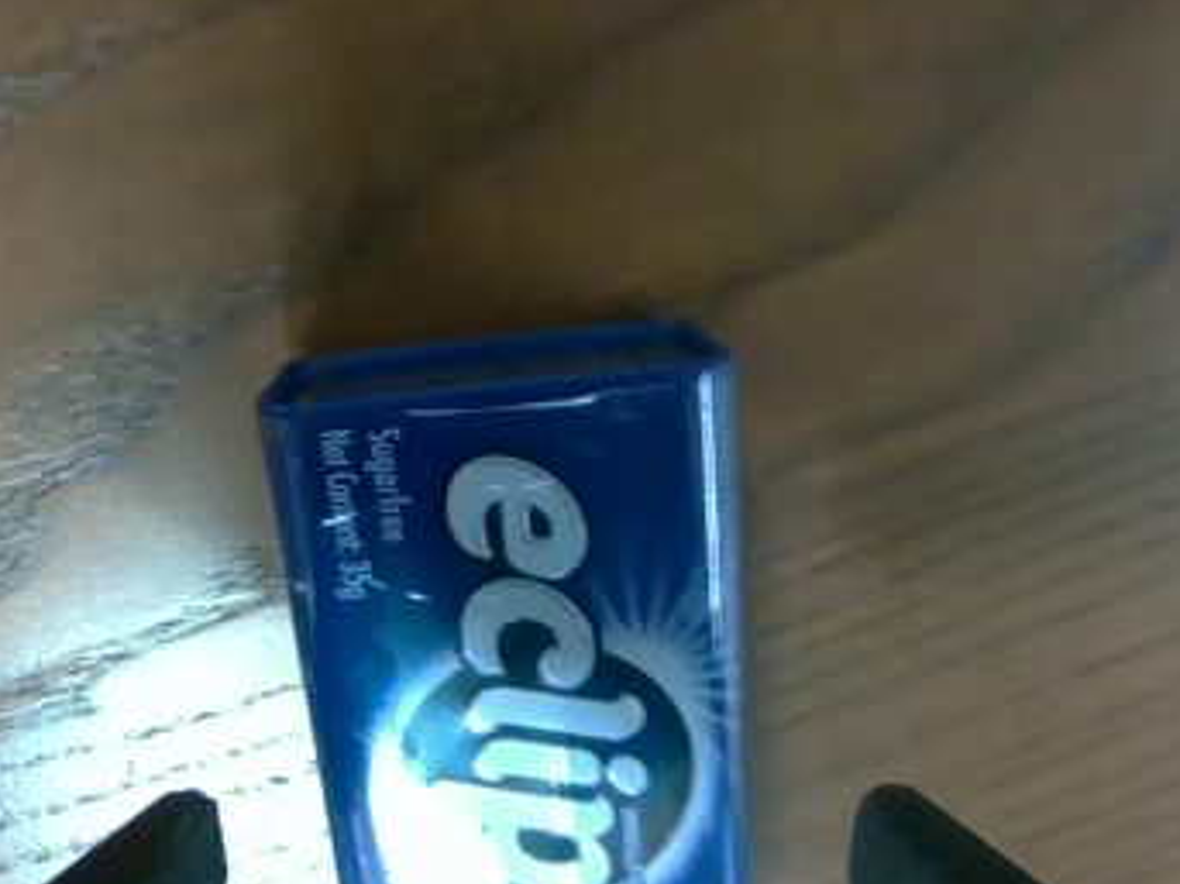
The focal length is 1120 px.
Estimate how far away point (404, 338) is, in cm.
10.8
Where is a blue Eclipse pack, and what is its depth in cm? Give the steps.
Position in the image: (503, 472)
Edge pixels: (315, 719), (742, 703)
Size in pixels = √((742 - 315)² + (719 - 703)²) = 427 px
True size ≈ 3.7 cm
Distance from the camera = focal length · true size / size in pixels = 1120 · 3.7 / 427 = 9.7 cm
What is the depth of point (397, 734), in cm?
9.8
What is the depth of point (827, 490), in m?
0.12
